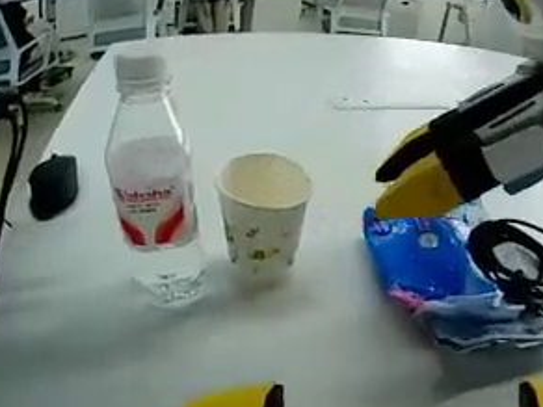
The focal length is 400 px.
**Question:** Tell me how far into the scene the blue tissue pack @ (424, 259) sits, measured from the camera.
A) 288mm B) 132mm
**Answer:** A

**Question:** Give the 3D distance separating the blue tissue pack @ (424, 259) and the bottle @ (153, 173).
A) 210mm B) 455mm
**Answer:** A

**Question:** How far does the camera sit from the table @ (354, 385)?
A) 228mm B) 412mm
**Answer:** A

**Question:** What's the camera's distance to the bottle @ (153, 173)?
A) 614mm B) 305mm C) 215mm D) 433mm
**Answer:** C

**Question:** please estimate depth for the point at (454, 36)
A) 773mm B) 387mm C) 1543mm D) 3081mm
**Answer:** D

